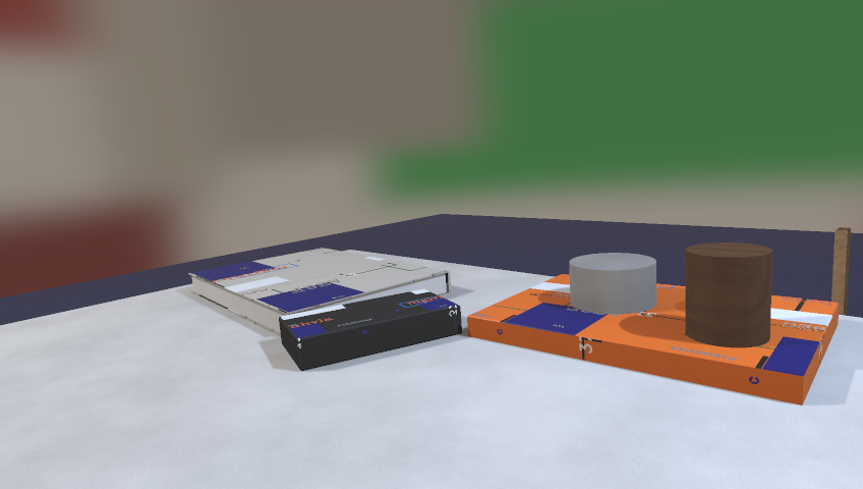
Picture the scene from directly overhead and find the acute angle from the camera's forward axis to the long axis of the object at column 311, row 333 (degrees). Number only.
65

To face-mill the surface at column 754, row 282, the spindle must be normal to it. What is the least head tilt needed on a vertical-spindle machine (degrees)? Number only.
90

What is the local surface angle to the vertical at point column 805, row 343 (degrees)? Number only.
90

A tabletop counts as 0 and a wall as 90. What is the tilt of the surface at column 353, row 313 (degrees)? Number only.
0

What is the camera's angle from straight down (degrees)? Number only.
80

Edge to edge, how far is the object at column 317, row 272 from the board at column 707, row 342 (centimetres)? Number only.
7

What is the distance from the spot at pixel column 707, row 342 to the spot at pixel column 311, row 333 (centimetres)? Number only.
18

